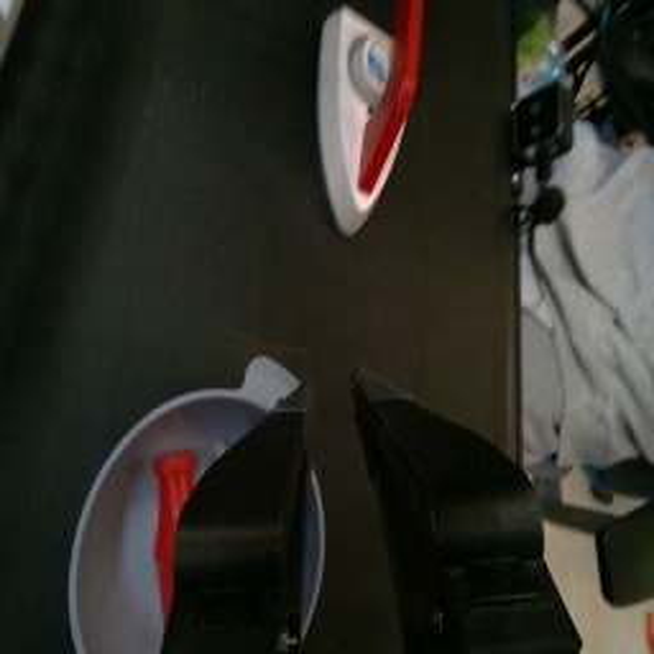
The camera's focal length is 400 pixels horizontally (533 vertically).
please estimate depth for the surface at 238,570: 2.7 inches
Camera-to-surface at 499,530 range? 2.8 inches
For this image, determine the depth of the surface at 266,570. 2.7 inches
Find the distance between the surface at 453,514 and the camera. 2.8 inches
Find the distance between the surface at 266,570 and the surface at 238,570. 0.2 inches
